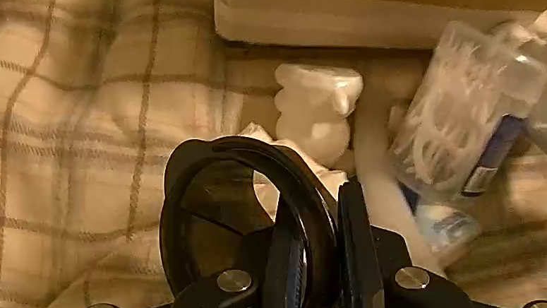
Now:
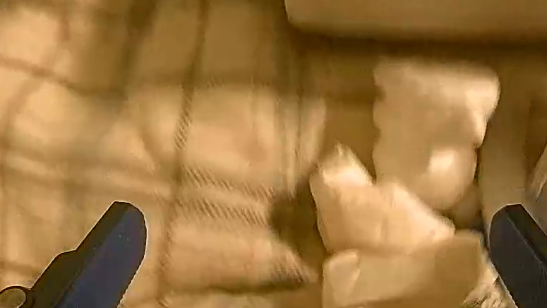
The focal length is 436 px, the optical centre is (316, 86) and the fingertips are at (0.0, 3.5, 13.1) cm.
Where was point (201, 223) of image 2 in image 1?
[160, 173]
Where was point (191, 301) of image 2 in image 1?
[152, 230]
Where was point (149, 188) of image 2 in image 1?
[121, 152]
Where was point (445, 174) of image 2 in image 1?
[323, 140]
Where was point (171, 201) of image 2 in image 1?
[138, 160]
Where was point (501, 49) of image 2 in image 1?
[373, 56]
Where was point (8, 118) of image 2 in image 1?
[6, 105]
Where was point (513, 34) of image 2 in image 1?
[377, 45]
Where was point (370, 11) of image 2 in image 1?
[273, 30]
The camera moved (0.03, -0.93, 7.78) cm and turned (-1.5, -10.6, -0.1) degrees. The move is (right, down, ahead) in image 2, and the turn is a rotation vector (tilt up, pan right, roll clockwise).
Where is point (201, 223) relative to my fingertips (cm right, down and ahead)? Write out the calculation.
In image 1: (160, 173)
Lens distortion: small
Without the rotation = (160, 173) rotated by (1.5, 10.6, 0.1) degrees = (247, 157)
Disparity in y = 157 - 223 = -66 px
Pixels from centre = 157 - 86 = 71 px
Depth = (focal length · move down - pixels from centre · move ahead) / disparity = (436 · (-0.93) - 71 · 7.78) / (-66) = (-405.48 - 552.38) / (-66) = -957.86 / (-66) = 14.5 cm
Right of the camera ≈ -4.1 cm
Down from the camera ≈ 4.8 cm
Offset = (right, down, depth) - fingertips = (-4.1, 4.8, 14.5) - (0.0, 3.5, 13.1) = (-4.1, 1.3, 1.4) cm
Would the fingertips close on that exact spot? maybe
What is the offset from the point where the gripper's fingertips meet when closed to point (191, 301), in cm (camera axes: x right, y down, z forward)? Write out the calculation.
In image 1: (152, 230)
Lens distortion: too large to triangulate
Depth ≈ 13.7 cm
Right of the camera ≈ -4.5 cm
Down from the camera ≈ 7.7 cm
Offset = (right, down, depth) - fingertips = (-4.5, 7.7, 13.7) - (0.0, 3.5, 13.1) = (-4.5, 4.2, 0.6) cm
Would the fingertips close on that exact spot? no
